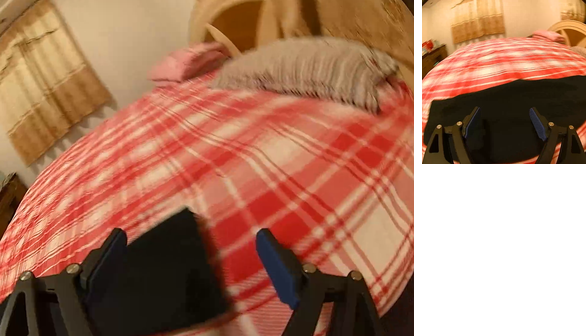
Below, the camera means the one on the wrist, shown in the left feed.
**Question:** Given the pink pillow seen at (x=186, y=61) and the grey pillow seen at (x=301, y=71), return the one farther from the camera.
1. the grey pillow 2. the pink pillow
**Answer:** 2.

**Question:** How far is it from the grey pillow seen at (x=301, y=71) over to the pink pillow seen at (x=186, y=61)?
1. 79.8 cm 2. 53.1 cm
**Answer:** 1.

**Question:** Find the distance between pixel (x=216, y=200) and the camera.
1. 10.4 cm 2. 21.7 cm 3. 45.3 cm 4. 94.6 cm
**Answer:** 2.

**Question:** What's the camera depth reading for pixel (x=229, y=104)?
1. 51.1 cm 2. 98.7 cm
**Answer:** 1.

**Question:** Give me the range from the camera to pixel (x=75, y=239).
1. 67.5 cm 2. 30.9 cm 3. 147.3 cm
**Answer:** 2.

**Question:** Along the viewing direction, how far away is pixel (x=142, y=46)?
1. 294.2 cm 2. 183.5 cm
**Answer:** 2.

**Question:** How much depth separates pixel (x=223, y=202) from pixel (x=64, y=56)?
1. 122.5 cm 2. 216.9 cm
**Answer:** 1.

